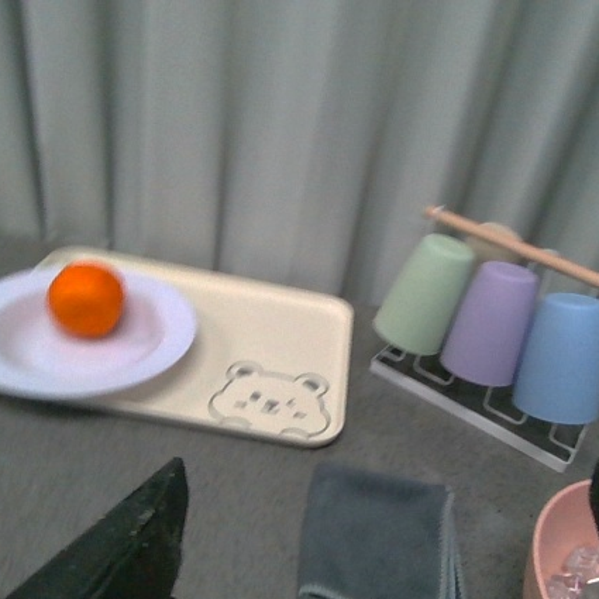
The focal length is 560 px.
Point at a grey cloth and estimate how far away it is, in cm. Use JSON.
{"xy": [379, 556], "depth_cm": 42.7}
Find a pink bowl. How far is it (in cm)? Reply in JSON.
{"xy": [564, 527], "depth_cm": 40.7}
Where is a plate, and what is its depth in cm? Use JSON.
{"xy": [3, 337], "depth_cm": 54.9}
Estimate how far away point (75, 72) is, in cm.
62.9
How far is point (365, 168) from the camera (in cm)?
68.7
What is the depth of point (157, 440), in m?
0.49
